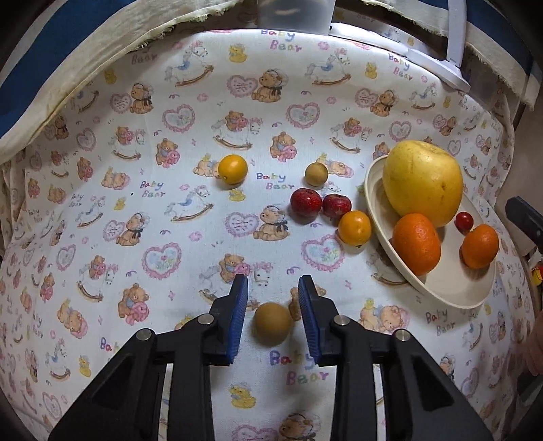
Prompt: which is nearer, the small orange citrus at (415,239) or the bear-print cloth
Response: the small orange citrus

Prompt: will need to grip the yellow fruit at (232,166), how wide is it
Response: approximately 2.8 centimetres

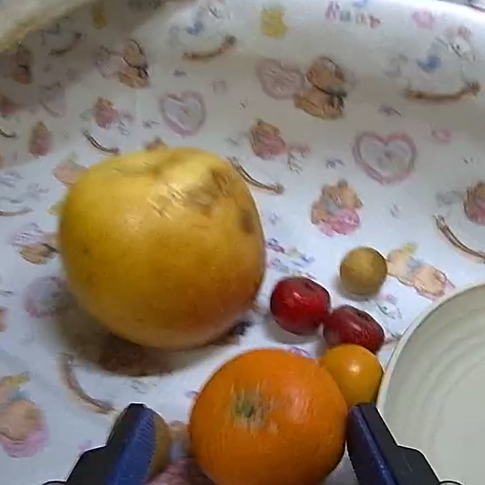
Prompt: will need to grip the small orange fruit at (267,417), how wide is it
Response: approximately 4.7 centimetres

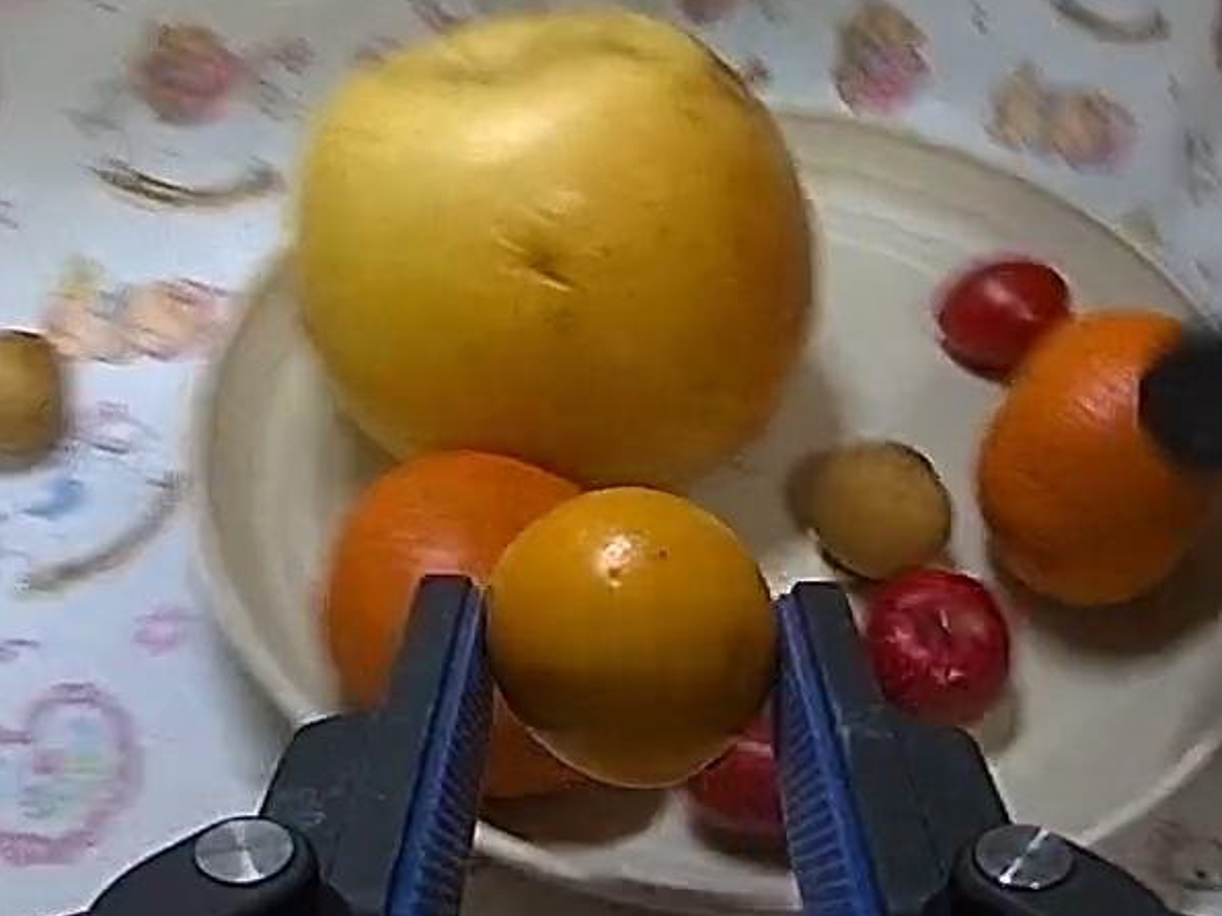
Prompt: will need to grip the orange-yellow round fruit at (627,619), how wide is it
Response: approximately 2.7 centimetres

